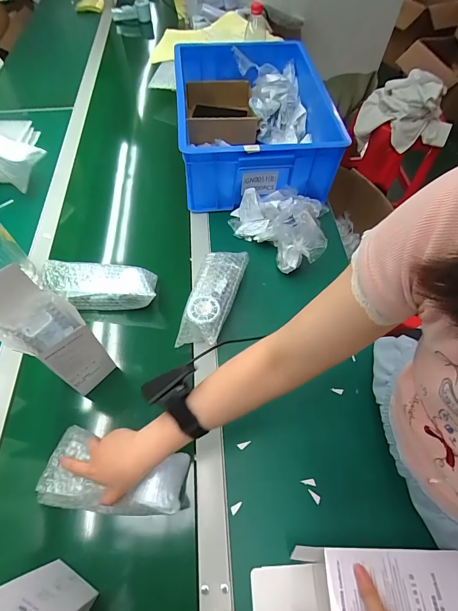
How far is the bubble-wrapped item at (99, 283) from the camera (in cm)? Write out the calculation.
Edges: (43, 280), (156, 287)
Physical span ≈ 21.7 cm
Span in pixels = sqrt((156 - 43)^2 + (287 - 280)^2) = 113 px
Focal length ≈ 320 px
Distance = focal length * physical span / span in pixels = 320 * 21.7 / 113 = 61.5 cm
